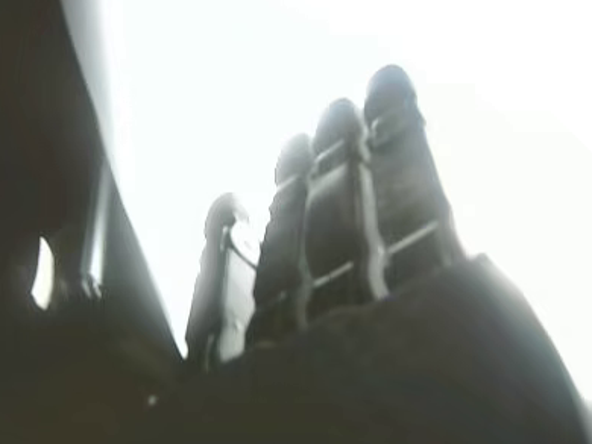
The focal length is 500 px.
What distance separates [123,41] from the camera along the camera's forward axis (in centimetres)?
55.4

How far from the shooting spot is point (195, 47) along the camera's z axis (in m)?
0.52

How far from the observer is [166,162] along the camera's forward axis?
59.6cm

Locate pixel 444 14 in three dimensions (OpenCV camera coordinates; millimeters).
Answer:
(110, -154, 400)

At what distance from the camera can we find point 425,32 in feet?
1.35

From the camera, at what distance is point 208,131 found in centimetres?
54.8

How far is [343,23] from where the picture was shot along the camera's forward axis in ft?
1.45

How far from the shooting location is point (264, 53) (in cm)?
48.4

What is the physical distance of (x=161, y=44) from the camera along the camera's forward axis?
1.747 ft

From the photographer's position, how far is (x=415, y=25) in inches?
16.29
